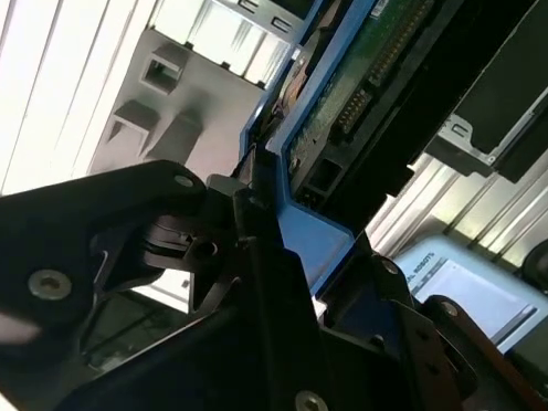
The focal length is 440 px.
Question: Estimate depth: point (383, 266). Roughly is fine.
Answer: 0.13 meters, roughly.

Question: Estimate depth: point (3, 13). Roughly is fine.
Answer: 0.42 meters, roughly.

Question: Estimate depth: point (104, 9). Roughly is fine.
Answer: 0.41 meters, roughly.

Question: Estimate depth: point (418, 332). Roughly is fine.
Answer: 0.10 meters, roughly.

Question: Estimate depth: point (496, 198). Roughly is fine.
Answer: 0.51 meters, roughly.

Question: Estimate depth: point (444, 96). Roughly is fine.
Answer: 0.12 meters, roughly.

